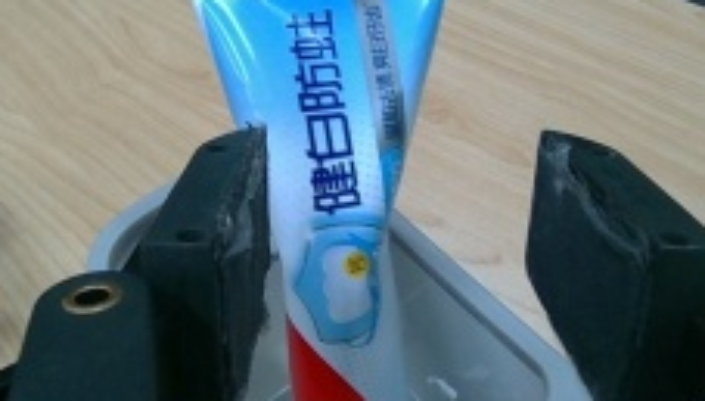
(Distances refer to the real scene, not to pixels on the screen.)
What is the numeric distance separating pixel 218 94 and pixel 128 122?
53 millimetres

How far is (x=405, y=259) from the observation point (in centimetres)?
18.5

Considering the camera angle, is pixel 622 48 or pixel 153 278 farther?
pixel 622 48

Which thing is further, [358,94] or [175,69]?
[175,69]

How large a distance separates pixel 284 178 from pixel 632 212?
77mm

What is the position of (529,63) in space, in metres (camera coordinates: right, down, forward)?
(0.103, -0.080, 0.389)

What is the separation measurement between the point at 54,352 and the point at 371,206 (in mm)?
89

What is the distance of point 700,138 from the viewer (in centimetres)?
34.3

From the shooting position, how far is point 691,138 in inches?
13.52

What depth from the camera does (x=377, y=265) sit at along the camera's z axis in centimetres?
14.7

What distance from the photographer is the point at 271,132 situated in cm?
14.0

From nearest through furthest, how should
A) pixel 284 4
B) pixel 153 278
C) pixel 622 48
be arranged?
pixel 153 278 → pixel 284 4 → pixel 622 48

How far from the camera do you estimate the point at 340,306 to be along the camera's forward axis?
14.4 centimetres

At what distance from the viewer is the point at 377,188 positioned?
0.14 metres

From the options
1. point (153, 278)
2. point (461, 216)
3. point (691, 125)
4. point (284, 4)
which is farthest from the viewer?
point (691, 125)

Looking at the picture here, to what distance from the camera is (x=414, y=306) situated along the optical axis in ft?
0.62

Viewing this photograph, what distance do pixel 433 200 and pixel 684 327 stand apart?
0.26 metres

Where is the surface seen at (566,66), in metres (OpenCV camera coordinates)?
(0.123, -0.077, 0.384)

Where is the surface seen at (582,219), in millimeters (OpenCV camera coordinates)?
(29, 2, 87)

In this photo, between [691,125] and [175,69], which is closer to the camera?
[691,125]

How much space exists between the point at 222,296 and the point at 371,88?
78mm

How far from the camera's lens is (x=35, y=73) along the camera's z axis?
41.6 cm

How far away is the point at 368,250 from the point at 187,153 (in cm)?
23.9
